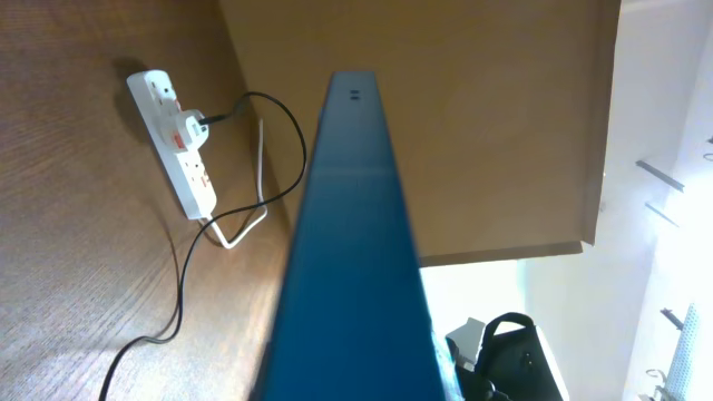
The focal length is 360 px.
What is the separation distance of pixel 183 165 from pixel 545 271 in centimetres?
326.5

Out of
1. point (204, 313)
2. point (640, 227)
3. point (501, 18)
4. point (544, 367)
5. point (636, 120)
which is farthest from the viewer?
point (640, 227)

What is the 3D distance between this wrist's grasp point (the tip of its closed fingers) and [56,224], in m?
0.352

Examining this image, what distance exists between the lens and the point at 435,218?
951 mm

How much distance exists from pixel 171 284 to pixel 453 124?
2.153 feet

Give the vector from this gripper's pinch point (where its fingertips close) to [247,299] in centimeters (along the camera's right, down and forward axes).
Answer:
(-20.1, 14.7, 57.1)

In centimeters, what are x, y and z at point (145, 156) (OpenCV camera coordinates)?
(-26.7, -5.6, 45.2)

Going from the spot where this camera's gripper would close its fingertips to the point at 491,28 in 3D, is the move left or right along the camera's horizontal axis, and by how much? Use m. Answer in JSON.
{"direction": "right", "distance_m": 0.277}

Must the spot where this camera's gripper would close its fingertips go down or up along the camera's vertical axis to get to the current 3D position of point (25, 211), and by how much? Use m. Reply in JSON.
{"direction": "up", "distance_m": 0.025}

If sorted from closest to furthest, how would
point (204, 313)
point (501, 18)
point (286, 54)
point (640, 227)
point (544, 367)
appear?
point (544, 367) → point (204, 313) → point (501, 18) → point (286, 54) → point (640, 227)

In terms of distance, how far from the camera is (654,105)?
243.5cm

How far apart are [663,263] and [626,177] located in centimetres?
84.9

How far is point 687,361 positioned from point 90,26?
13.240 ft

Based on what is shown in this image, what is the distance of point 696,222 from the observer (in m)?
2.564

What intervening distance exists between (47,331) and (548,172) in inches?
36.64

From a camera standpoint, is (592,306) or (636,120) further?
(592,306)

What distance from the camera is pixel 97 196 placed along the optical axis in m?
0.369

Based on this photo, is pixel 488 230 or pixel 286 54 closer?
pixel 286 54

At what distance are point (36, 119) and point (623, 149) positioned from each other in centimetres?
317.5

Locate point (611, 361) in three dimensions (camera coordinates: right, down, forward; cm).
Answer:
(243.8, 154.1, 343.9)

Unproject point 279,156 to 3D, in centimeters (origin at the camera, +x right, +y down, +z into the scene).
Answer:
(-19.7, -11.2, 91.0)

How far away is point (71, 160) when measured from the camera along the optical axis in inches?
13.67

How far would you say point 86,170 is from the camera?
1.185ft

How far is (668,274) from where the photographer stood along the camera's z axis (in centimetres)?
284.9

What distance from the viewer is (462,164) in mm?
874

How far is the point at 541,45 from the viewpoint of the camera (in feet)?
2.433

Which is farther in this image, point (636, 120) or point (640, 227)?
point (640, 227)
